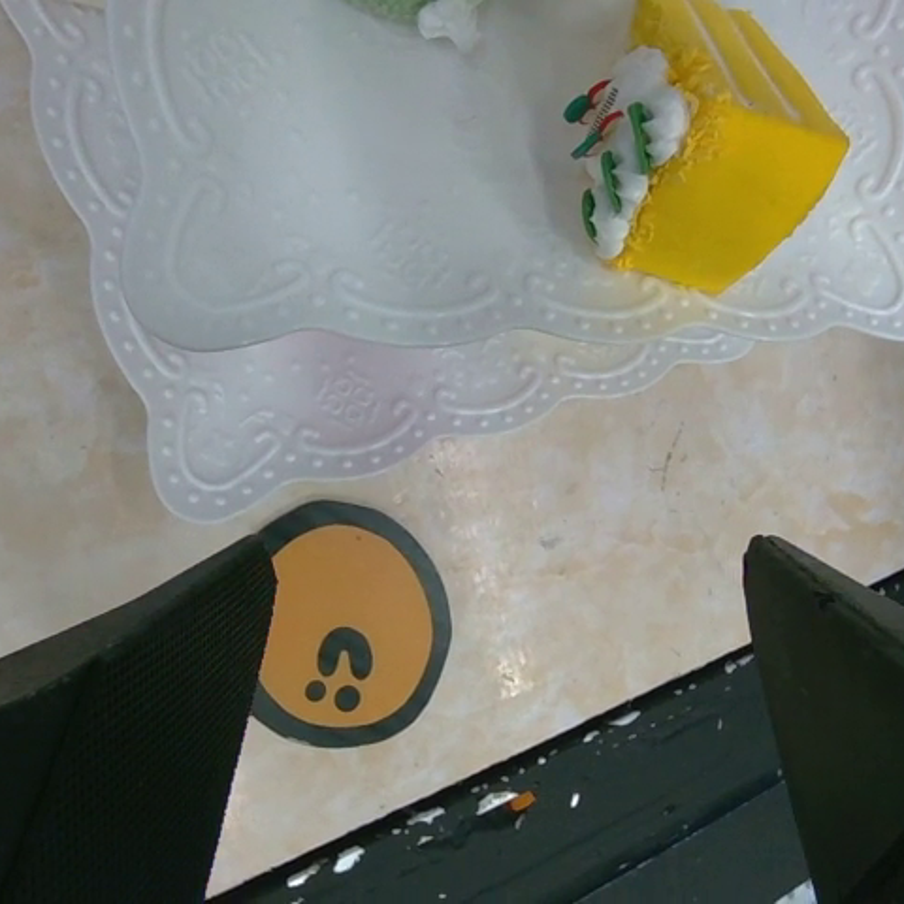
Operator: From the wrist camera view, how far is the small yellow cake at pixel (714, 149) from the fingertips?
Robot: 8.5 cm
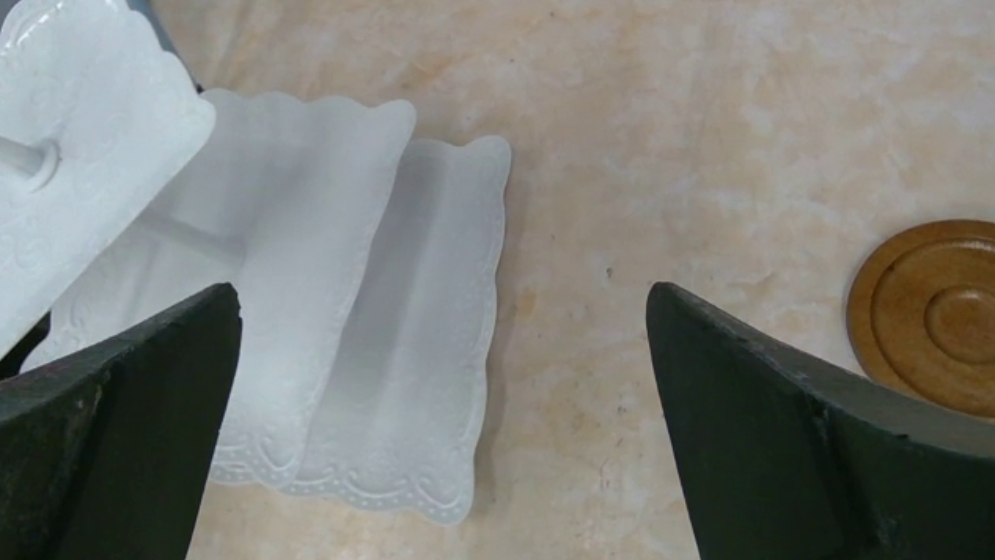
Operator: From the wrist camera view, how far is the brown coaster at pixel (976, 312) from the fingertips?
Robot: 33.2 cm
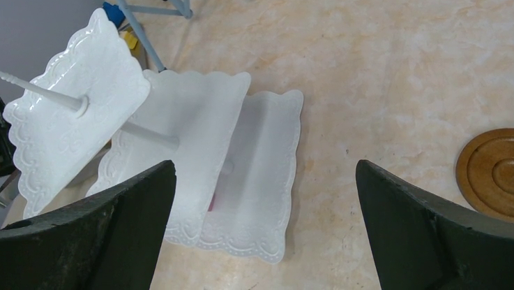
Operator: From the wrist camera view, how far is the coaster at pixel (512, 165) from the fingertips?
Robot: 32.9 cm
